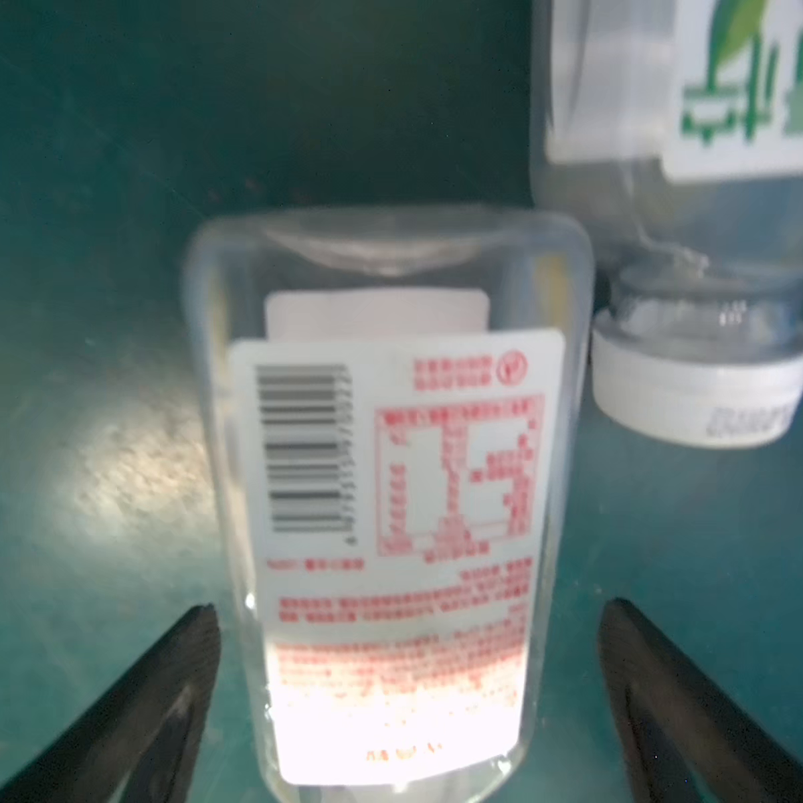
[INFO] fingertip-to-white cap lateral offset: 6 cm right
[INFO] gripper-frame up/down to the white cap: 4 cm up
